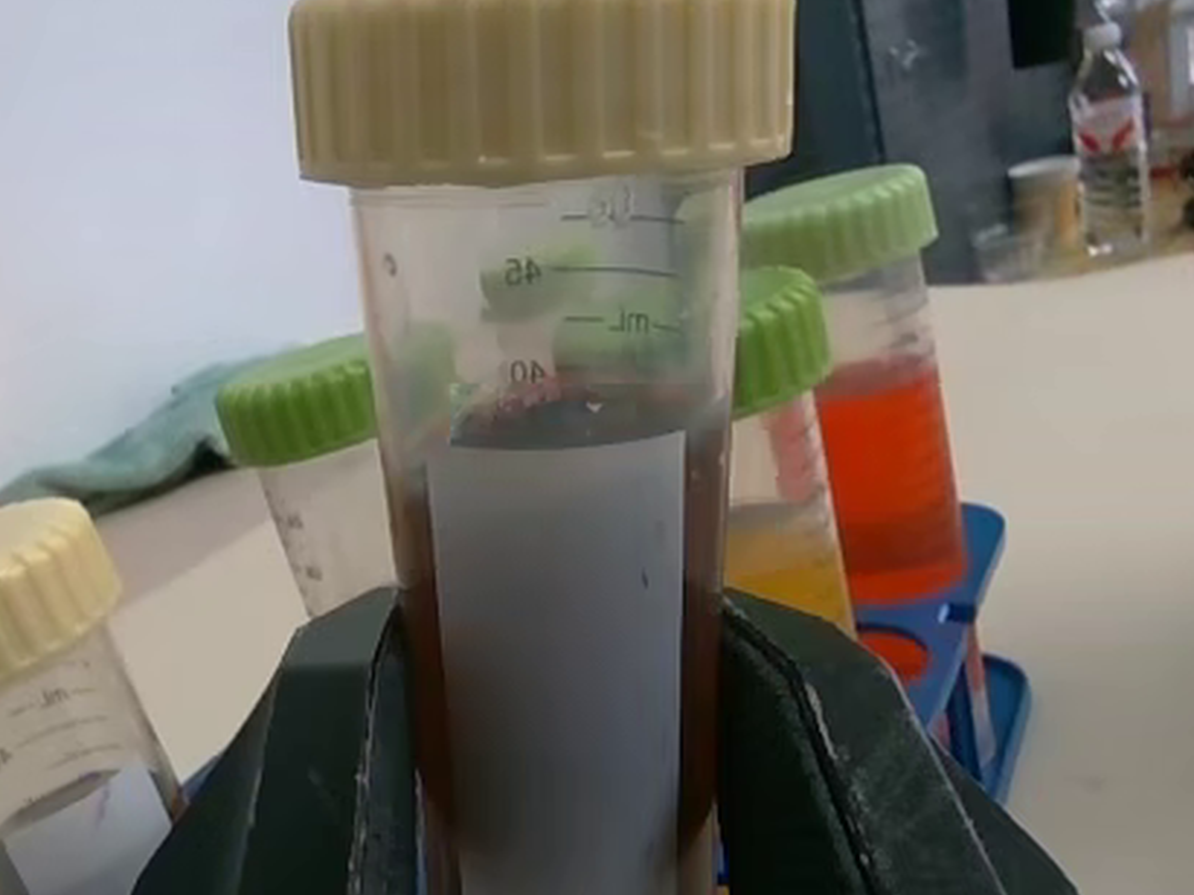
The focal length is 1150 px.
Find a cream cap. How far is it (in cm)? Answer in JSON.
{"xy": [588, 65], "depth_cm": 6.3}
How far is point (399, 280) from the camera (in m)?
0.07
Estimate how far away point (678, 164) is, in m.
0.07
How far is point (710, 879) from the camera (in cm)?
9.2
